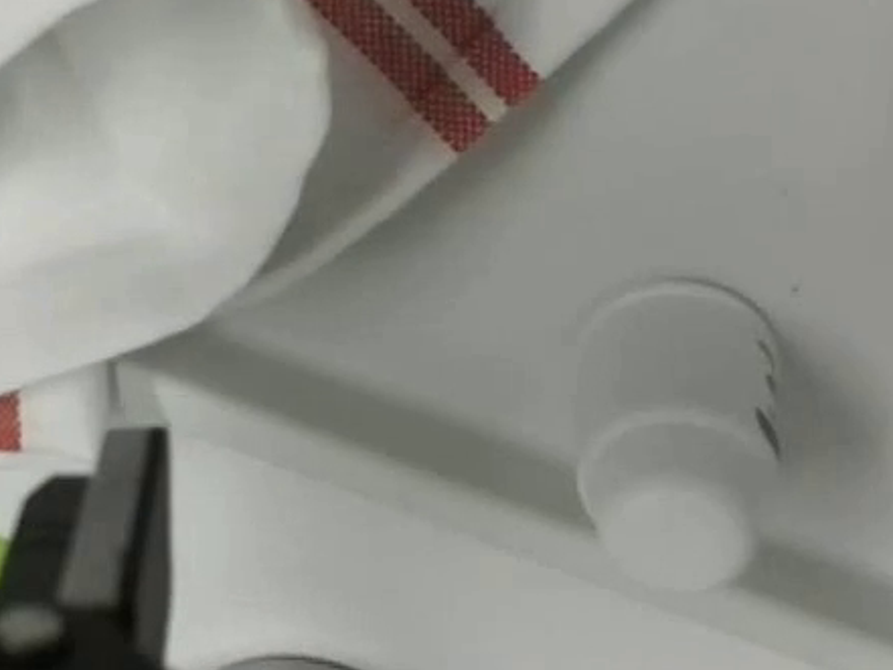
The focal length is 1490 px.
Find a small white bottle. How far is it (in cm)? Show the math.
Position in the image: (677, 347)
Opposite edges: (578, 436), (776, 436)
Size in pixels = 776 - 578 = 198 px
Actual size ~ 3.8 cm
Distance = focal length * actual size / size in pixels = 1490 * 3.8 / 198 = 28.6 cm
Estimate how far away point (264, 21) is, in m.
0.258
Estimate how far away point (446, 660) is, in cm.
40.2
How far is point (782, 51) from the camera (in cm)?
30.9
